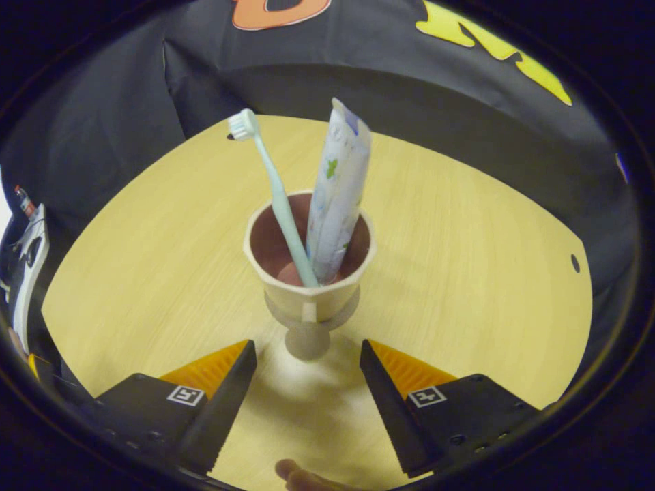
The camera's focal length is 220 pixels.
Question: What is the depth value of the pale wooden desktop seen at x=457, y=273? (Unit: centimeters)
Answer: Its depth is about 21.2 cm.

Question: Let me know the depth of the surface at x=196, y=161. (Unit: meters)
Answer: It's about 0.314 m away.

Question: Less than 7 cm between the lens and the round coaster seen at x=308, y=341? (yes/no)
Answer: No.

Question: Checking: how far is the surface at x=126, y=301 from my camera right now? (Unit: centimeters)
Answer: About 16.6 cm.

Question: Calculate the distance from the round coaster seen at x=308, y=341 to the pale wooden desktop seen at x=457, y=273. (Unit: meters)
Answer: That's roughly 0.177 m.

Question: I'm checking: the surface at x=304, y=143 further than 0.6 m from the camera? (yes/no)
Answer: No.

